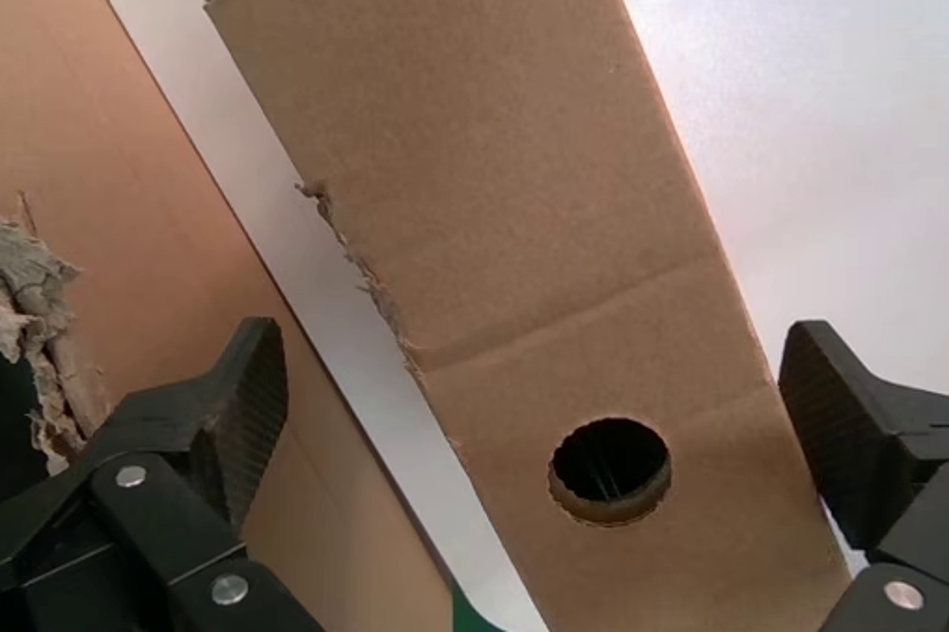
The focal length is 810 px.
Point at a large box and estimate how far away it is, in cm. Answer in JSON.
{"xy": [427, 30], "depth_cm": 11.2}
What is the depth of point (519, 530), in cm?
14.2
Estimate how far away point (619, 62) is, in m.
0.114
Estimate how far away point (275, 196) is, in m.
0.327
